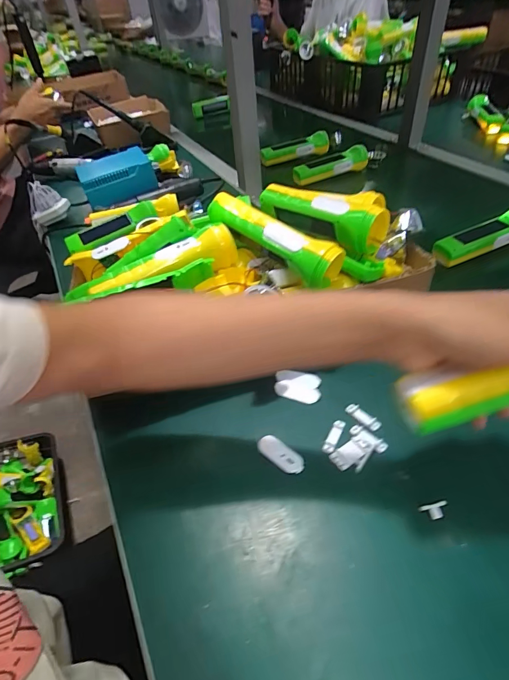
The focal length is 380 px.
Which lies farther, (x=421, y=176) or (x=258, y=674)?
(x=421, y=176)

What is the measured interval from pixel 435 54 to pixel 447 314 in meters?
0.941

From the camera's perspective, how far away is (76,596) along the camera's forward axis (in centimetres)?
44.6

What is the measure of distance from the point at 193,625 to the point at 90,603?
0.734ft

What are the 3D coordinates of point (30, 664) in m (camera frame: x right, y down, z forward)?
(-0.152, 0.220, 0.260)

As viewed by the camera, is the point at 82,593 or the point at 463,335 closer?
the point at 463,335

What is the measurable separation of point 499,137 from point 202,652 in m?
1.190

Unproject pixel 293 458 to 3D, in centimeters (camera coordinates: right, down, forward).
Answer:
(3.7, 11.5, 37.2)

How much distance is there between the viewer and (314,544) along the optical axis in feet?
1.054

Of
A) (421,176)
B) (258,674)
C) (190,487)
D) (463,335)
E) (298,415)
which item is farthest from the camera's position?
(421,176)

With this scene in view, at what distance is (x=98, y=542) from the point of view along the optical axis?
510 mm

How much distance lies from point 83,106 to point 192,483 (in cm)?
151.8

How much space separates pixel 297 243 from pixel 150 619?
0.361 metres

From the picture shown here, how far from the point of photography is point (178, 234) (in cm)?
42.4

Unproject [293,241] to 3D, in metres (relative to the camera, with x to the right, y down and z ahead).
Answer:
(0.042, -0.106, 0.413)

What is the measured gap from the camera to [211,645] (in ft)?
0.923

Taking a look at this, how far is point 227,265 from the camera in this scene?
0.448m

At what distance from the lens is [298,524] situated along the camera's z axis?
0.334 meters

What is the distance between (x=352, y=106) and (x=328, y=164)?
55.8cm

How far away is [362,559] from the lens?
0.310 metres

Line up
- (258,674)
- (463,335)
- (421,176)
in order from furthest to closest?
(421,176) → (258,674) → (463,335)

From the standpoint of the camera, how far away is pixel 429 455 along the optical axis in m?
0.363

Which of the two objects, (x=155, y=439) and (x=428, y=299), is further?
(x=155, y=439)
